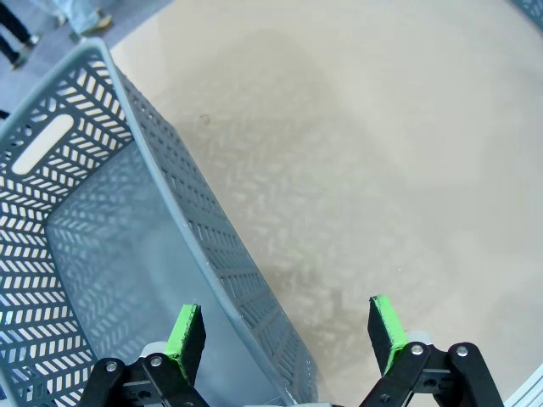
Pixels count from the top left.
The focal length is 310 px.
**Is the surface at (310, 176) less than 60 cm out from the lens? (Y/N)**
Y

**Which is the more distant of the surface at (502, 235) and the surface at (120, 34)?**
surface at (120, 34)

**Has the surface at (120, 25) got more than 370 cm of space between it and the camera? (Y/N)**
N

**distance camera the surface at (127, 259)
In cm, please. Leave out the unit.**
27

